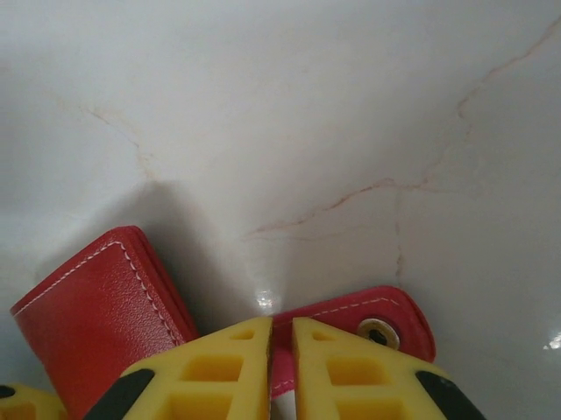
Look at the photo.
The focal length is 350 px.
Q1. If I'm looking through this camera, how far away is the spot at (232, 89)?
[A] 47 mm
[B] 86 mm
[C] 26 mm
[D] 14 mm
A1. B

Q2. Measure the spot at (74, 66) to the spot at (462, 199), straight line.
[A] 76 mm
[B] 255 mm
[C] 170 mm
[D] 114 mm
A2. D

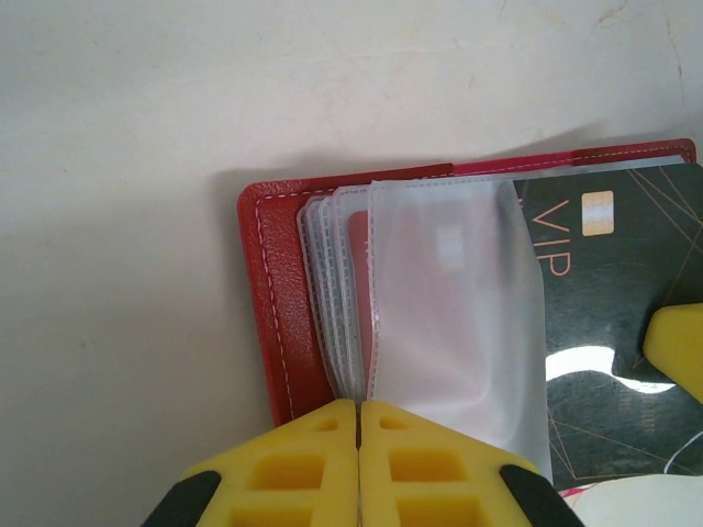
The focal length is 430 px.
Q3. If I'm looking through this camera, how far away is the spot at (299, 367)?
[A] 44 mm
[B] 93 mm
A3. B

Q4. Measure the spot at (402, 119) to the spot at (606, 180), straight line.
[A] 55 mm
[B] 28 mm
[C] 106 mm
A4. A

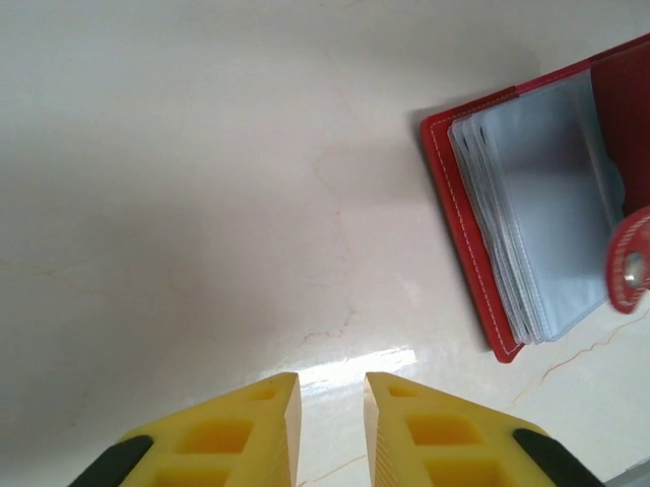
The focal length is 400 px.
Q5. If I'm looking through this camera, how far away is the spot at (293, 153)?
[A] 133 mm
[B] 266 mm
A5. A

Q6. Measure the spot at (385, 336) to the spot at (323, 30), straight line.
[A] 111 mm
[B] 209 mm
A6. A

